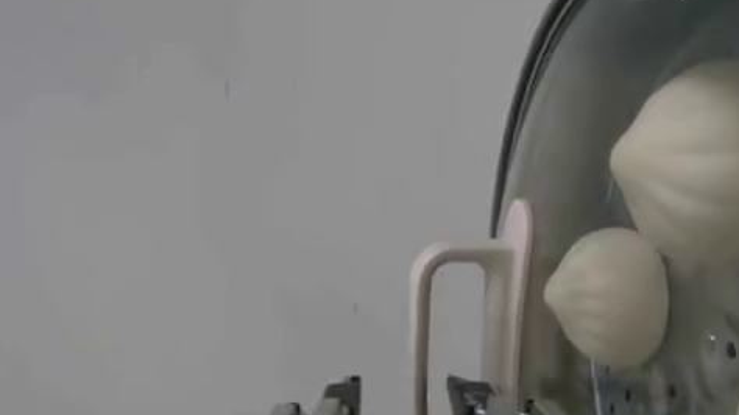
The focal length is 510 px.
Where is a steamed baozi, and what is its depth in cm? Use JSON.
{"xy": [608, 286], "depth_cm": 26.4}
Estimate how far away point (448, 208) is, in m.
0.533
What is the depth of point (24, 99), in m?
0.499
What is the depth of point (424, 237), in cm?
53.9
